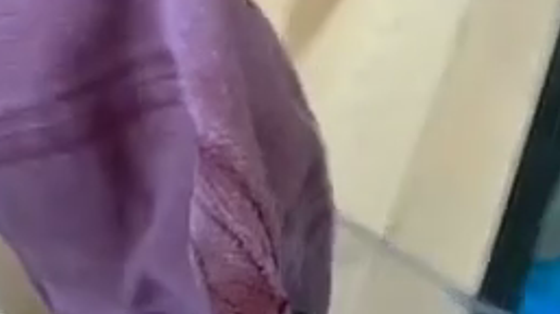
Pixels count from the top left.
What is the distance between the camera and point (515, 223) (mm)?
Answer: 337mm
Between point (419, 308) and point (419, 236), how far is it (mm)?
Answer: 31mm
I'd like to know the distance between point (428, 33) and point (399, 232). I need it in mm.
Answer: 97mm
Estimate how far point (515, 223) lies from point (484, 260) in the physical scene. I need it in mm.
Answer: 27mm
